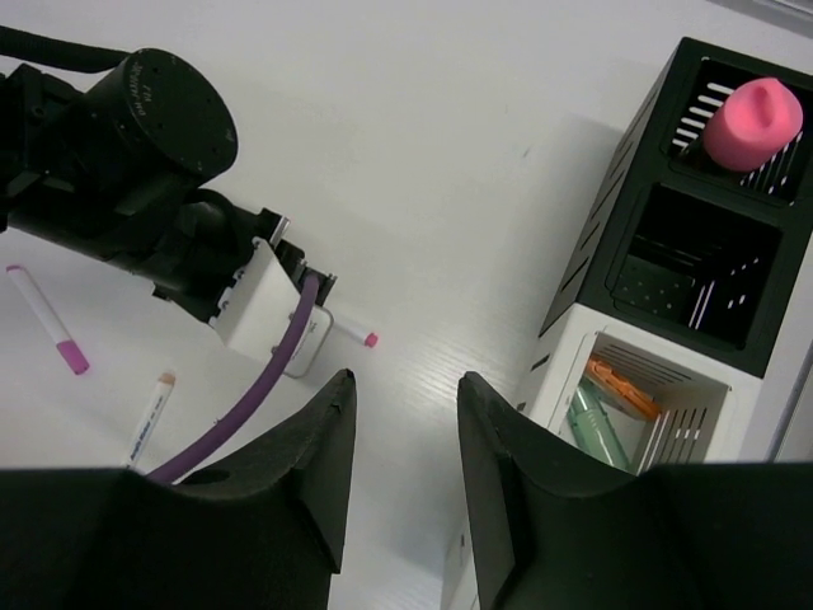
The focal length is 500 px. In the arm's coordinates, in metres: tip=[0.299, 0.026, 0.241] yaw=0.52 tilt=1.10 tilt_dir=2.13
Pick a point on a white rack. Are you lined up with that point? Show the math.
White rack: pixel (558, 381)
Where the gripper would land if lowered straight down: (435, 414)
Offset right in the picture: about 0.071 m
Offset up in the picture: about 0.011 m
Picture right, in the arm's axes = (cos(yaw), sin(yaw)) = (cos(0.52), sin(0.52)) = (0.868, 0.497)
Picture up, in the arm's axes = (-sin(yaw), cos(yaw)) = (-0.497, 0.868)
Move = offset right * picture right + offset up * picture up = 0.071 * (0.868, 0.497) + 0.011 * (-0.497, 0.868) = (0.056, 0.045) m
Goal = tip + move = (0.299, 0.026) + (0.056, 0.045) = (0.355, 0.071) m
Distance to move = sqrt(0.056^2 + 0.045^2) = 0.072 m
Lined up (within 0.02 m)? 0.072 >= 0.02, so no
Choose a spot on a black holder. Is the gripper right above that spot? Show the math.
Black holder: pixel (692, 254)
Where the gripper would land if lowered straight down: (435, 414)
Offset right in the picture: about 0.185 m
Offset up in the picture: about 0.105 m
Picture right, in the arm's axes = (cos(yaw), sin(yaw)) = (cos(0.52), sin(0.52)) = (0.868, 0.497)
Picture up, in the arm's axes = (-sin(yaw), cos(yaw)) = (-0.497, 0.868)
Move = offset right * picture right + offset up * picture up = 0.185 * (0.868, 0.497) + 0.105 * (-0.497, 0.868) = (0.108, 0.183) m
Goal = tip + move = (0.299, 0.026) + (0.108, 0.183) = (0.407, 0.209) m
Distance to move = sqrt(0.108^2 + 0.183^2) = 0.212 m
Lined up (within 0.02 m)? 0.212 >= 0.02, so no
